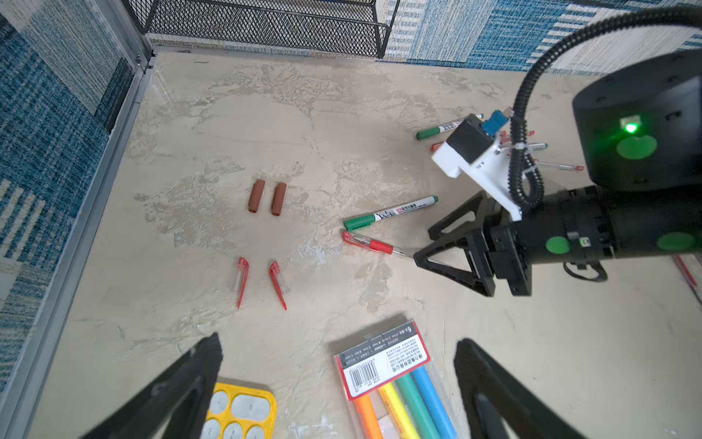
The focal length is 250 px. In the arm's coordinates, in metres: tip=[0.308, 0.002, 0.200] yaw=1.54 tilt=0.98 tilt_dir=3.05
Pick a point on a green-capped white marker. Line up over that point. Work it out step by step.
Green-capped white marker: pixel (366, 220)
Where the gripper would land: (317, 357)
Gap right in the picture ≈ 0.059 m
Gap up in the picture ≈ 0.145 m
Picture right, in the arm's axes = (cos(yaw), sin(yaw)) = (cos(1.54), sin(1.54)) = (0.031, 1.000)
Picture up, in the arm's axes = (-sin(yaw), cos(yaw)) = (-1.000, 0.031)
Move = gap right × picture right + gap up × picture up = 0.059 × (0.031, 1.000) + 0.145 × (-1.000, 0.031) = (-0.143, 0.063) m
Goal = tip + move = (0.308, 0.002) + (-0.143, 0.063) = (0.165, 0.065) m
Distance to move = √((-0.143)² + 0.063²) = 0.156 m
Lined up before moving (within 0.02 m)? 0.156 ≥ 0.02, so no
